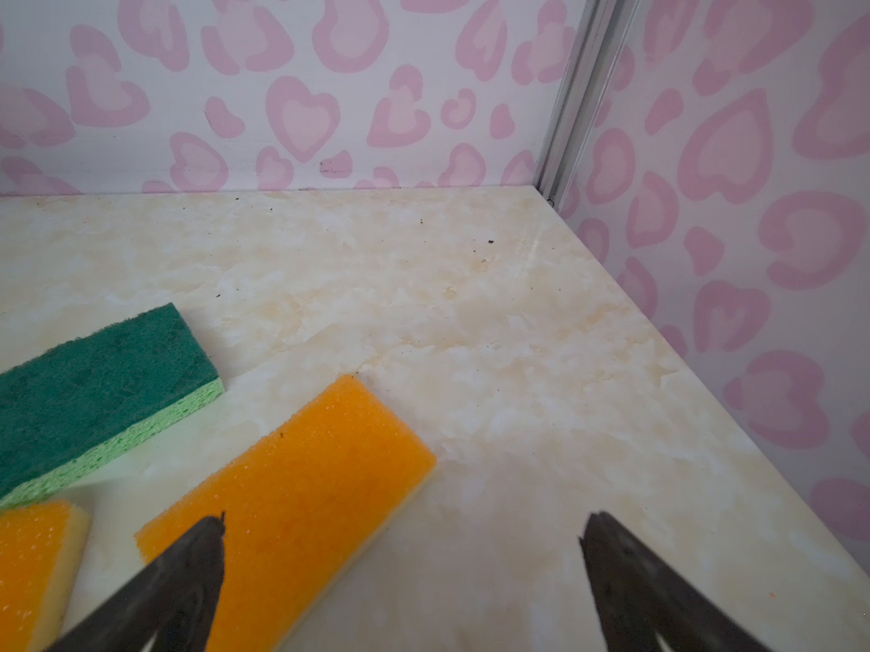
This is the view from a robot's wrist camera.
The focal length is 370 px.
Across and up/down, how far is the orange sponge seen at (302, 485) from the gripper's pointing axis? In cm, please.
left 4.5 cm; down 4.9 cm
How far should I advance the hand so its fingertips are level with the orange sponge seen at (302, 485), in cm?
5.9 cm
